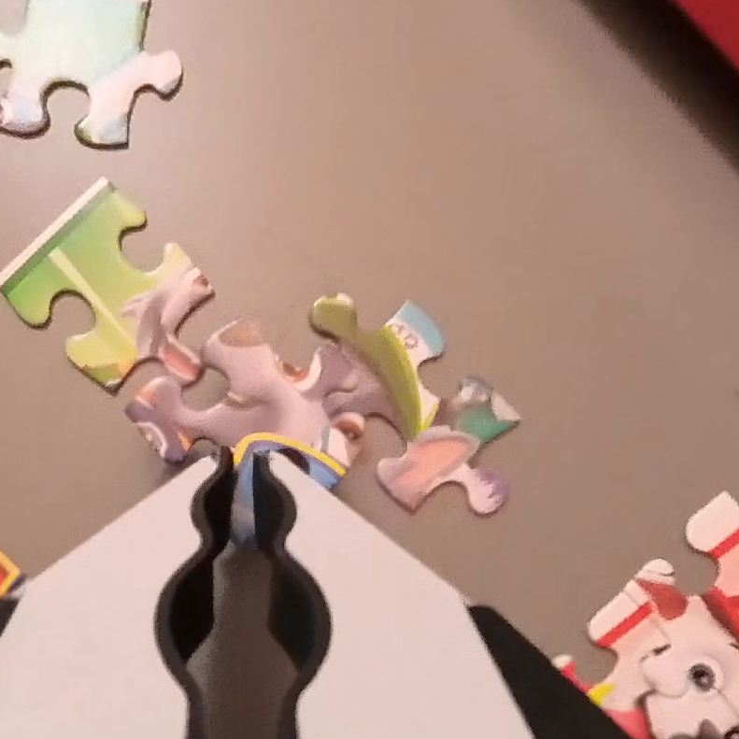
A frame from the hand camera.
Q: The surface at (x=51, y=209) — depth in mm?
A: 179 mm.
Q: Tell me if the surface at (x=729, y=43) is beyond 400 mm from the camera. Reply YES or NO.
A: NO.
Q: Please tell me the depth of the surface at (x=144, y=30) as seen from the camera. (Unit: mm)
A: 197 mm.
